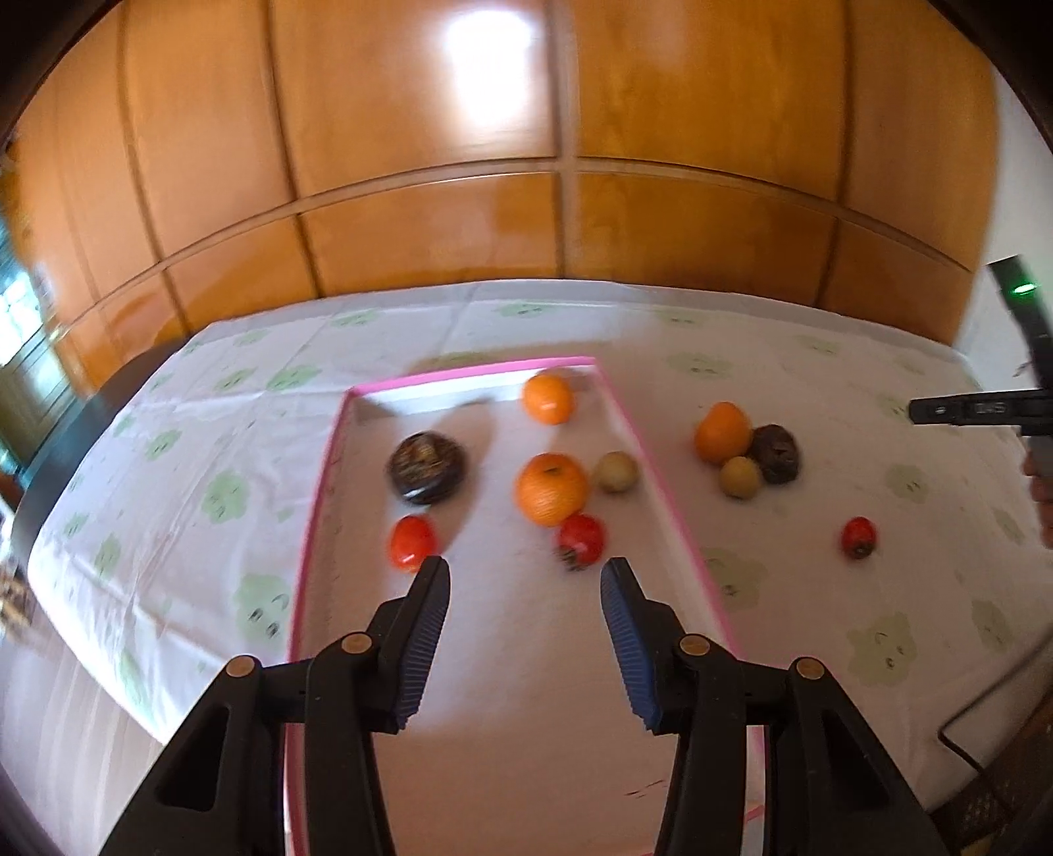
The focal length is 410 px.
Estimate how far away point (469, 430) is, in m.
0.279
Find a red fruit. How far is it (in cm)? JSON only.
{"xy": [858, 536], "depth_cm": 17.9}
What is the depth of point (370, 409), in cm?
28.7
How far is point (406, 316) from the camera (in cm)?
42.7
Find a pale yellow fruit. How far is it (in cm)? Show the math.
Position in the image: (615, 471)
Opposite edges: (600, 490), (633, 457)
Span in pixels = sqrt((633 - 600)**2 + (490 - 457)**2) = 47 px
Actual span ~ 2.7 cm
Distance = focal length * actual span / span in pixels = 410 * 2.7 / 47 = 23.6 cm
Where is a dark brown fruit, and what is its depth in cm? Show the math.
Position in the image: (427, 467)
Opposite edges: (390, 481), (466, 455)
Span in pixels = sqrt((466 - 390)**2 + (481 - 455)**2) = 80 px
Actual span ~ 4.7 cm
Distance = focal length * actual span / span in pixels = 410 * 4.7 / 80 = 24.1 cm
